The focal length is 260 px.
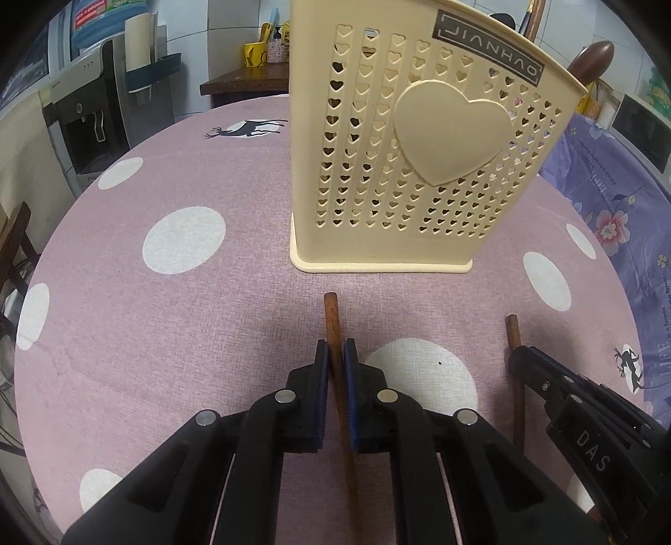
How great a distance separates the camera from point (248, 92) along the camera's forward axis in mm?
560

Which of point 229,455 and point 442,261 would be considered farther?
point 442,261

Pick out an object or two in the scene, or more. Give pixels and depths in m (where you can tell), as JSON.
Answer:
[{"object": "pink dotted tablecloth", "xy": [167, 327], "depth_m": 0.127}, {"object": "cream perforated utensil holder", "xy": [419, 159], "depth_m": 0.098}, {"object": "brown wooden chopstick", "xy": [331, 318], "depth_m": 0.142}, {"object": "water dispenser", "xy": [87, 112]}, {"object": "wooden chair", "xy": [13, 239]}]

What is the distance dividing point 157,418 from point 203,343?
51 millimetres

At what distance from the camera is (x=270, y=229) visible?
0.586 ft

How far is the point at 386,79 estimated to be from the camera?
68 millimetres

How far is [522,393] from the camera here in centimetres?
12.0

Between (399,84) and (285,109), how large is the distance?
35.0 cm

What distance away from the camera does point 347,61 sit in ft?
0.203

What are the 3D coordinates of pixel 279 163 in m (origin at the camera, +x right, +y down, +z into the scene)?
(-0.057, -0.117, 0.233)

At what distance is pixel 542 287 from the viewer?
0.589ft

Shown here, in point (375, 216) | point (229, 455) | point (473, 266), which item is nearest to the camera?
point (229, 455)

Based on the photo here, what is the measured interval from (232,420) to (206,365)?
62 mm

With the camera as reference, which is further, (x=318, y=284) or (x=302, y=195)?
(x=318, y=284)

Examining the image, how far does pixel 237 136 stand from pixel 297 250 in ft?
0.722

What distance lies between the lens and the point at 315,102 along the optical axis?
0.076 meters

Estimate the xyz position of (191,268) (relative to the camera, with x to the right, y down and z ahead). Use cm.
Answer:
(-9.6, -0.9, 15.3)

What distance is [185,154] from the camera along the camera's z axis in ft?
0.782
